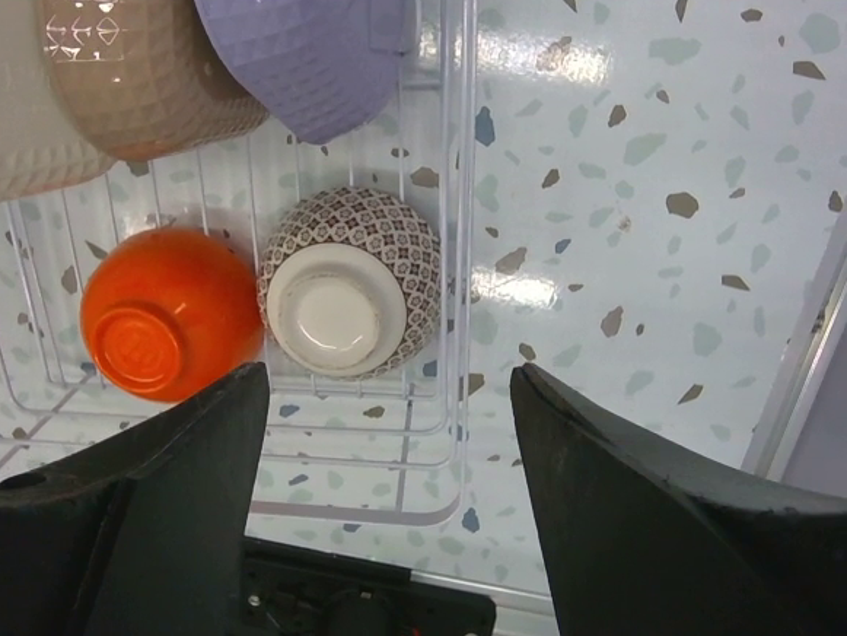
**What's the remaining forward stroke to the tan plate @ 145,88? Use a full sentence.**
The fingertips would draw level with the tan plate @ 145,88 after a forward move of 9.9 centimetres.

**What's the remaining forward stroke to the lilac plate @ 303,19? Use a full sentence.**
The fingertips would draw level with the lilac plate @ 303,19 after a forward move of 11.5 centimetres.

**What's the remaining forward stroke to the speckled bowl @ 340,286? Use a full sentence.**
The fingertips would draw level with the speckled bowl @ 340,286 after a forward move of 10.7 centimetres.

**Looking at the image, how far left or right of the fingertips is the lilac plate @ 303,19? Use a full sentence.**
I need to move sideways to line up with the lilac plate @ 303,19, and the move is 2.9 centimetres to the left.

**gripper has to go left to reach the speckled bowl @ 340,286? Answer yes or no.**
yes

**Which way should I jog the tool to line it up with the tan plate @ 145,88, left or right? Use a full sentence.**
From the hand's current position, the tan plate @ 145,88 is to the left.

